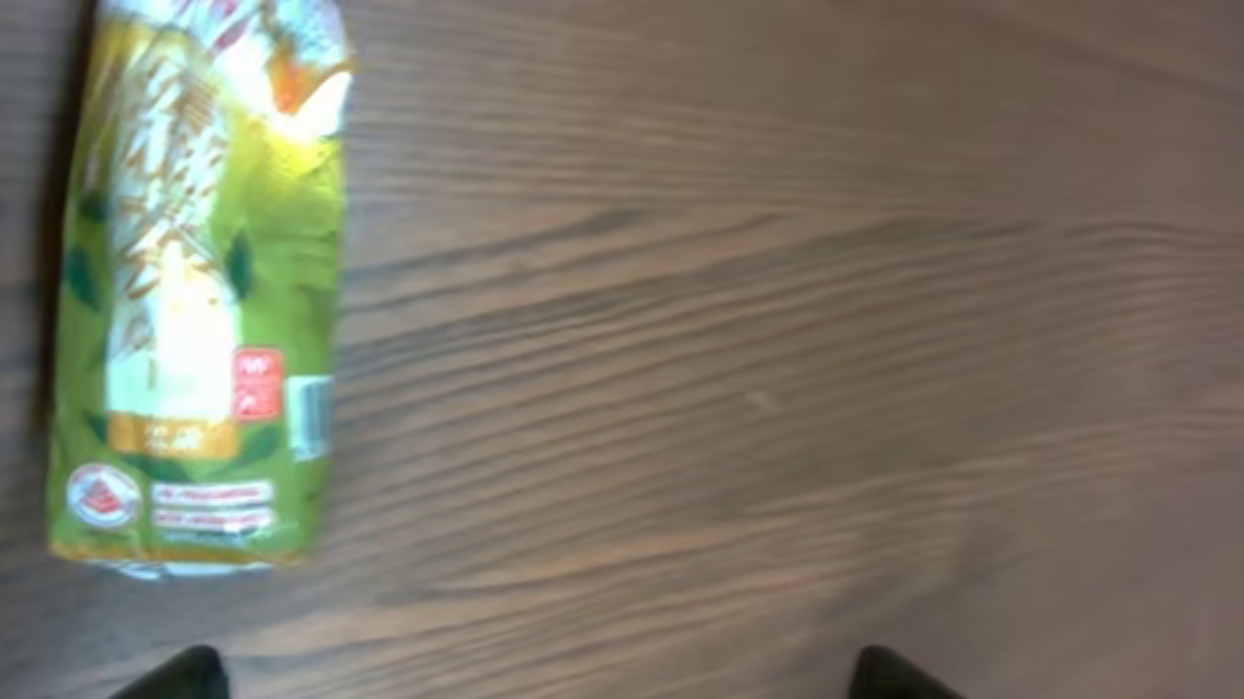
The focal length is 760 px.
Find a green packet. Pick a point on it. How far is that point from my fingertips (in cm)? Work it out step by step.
Where the fingertips would meet: pixel (517, 689), depth ≈ 9.5 cm
Green packet: pixel (208, 189), depth ≈ 15.8 cm
Ahead = object depth - fingertip depth = 15.8 - 9.5 = 6.3 cm
Right of the fingertips ≈ -6.5 cm
Down from the fingertips ≈ -8.2 cm
Distance = √(ahead² + right² + down²) = √(6.3² + (-6.5)² + (-8.2)²) = 12.2 cm
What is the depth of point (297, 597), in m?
0.224
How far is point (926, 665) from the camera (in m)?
0.409
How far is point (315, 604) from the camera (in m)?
0.227
